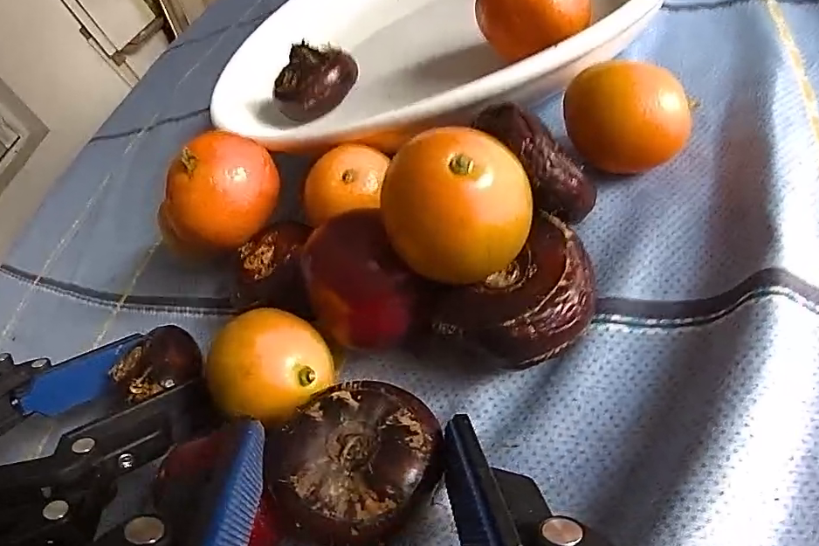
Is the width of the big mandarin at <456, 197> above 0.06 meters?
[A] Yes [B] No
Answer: B
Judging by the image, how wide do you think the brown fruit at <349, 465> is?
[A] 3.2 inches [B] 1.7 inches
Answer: B
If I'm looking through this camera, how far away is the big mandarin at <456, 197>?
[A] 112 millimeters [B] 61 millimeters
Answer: A
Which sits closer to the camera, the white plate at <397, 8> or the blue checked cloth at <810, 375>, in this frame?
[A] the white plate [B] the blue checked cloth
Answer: B
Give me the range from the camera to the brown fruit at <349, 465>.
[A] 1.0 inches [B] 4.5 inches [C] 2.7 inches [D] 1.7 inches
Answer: B
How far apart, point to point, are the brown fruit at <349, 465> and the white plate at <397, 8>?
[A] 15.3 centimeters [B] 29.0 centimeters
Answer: B
